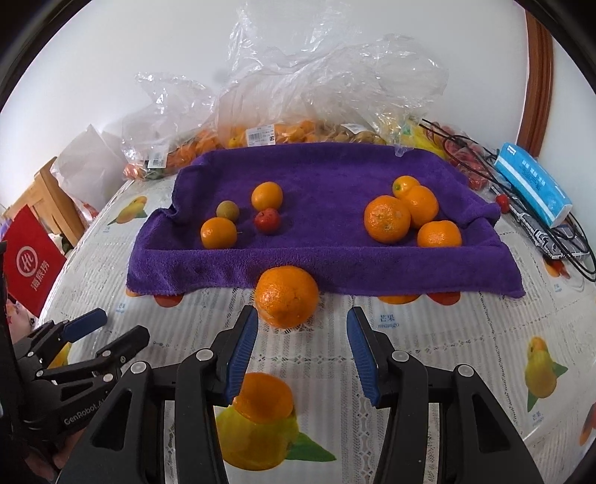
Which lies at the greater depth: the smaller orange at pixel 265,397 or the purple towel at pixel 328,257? the purple towel
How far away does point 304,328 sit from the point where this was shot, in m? ~0.158 meters
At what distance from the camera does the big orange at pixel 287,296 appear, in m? ~0.137 meters
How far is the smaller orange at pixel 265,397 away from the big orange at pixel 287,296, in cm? ~6.2 centimeters
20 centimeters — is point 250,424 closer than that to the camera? yes
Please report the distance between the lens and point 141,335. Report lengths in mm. ~135 millimeters
